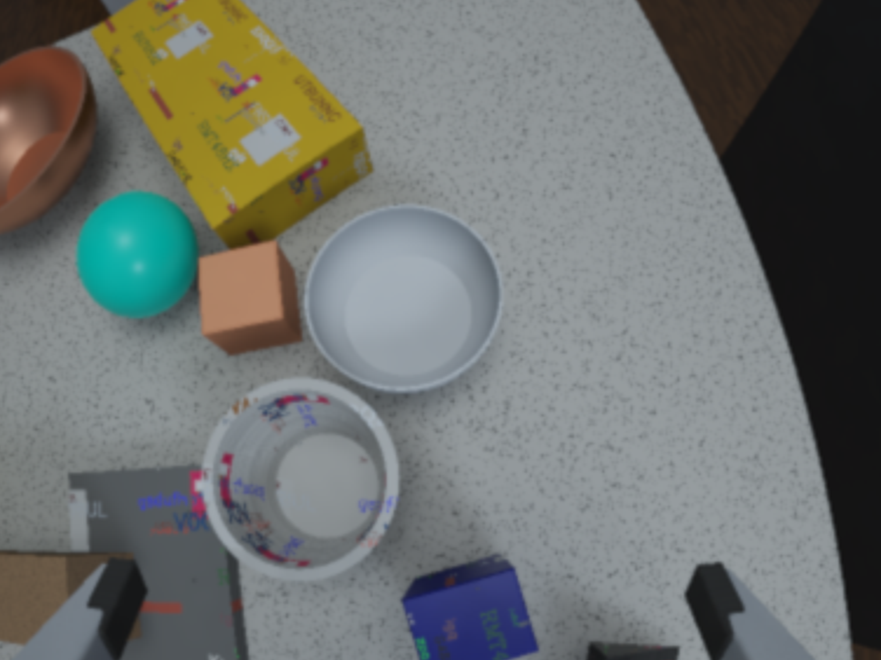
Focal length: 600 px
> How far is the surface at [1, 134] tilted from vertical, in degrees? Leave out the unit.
40
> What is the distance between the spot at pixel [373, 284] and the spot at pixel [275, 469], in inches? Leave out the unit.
4.1
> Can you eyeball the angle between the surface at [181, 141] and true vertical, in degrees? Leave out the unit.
90
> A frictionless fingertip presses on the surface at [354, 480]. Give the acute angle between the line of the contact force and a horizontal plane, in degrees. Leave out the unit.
90
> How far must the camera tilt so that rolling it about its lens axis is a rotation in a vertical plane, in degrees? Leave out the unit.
73
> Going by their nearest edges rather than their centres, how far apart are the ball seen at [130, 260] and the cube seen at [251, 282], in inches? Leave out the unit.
0.3
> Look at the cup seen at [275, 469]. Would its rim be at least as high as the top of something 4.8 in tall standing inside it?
Nope
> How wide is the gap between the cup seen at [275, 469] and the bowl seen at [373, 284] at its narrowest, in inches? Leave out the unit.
0.5
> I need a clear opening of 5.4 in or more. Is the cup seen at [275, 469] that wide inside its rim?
Nope
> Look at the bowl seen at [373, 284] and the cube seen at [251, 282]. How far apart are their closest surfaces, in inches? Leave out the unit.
0.4
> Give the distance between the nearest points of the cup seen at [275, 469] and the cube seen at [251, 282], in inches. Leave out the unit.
1.5
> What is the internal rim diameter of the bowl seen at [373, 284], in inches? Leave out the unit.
3.4
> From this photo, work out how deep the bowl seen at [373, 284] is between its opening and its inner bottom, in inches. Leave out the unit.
1.2
